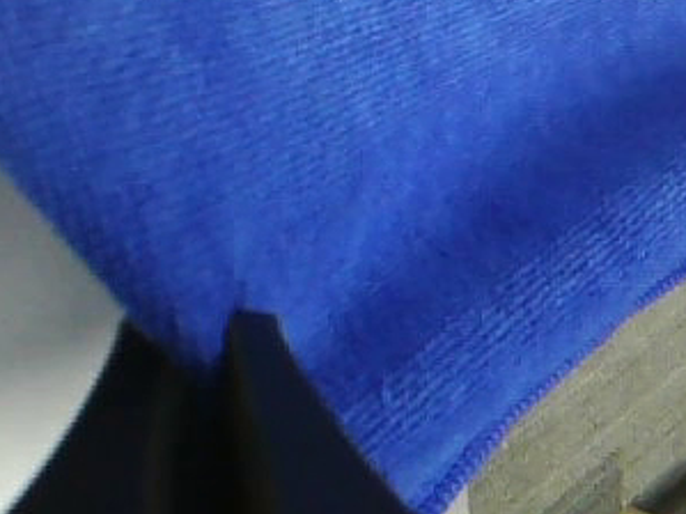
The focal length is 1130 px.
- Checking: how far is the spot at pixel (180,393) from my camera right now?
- about 10.2 cm
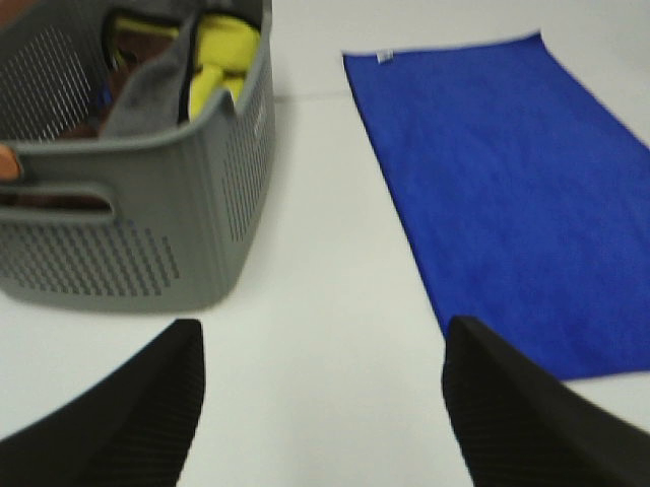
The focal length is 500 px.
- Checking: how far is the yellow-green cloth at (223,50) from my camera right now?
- about 53.6 cm
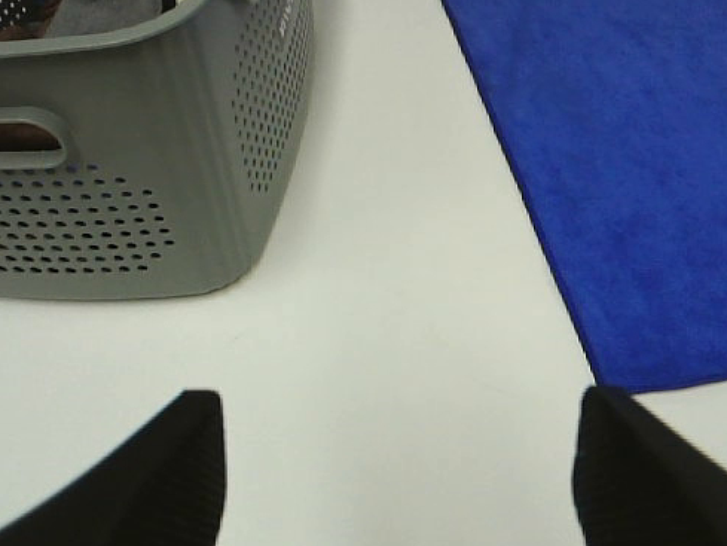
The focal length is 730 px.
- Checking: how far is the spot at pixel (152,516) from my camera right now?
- about 9.1 cm
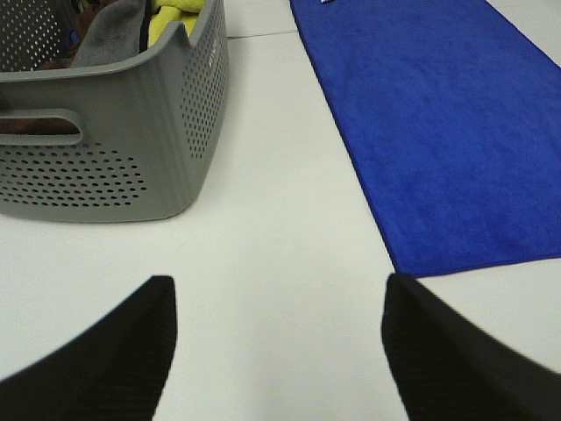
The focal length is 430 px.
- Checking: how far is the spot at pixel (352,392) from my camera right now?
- about 33.8 cm
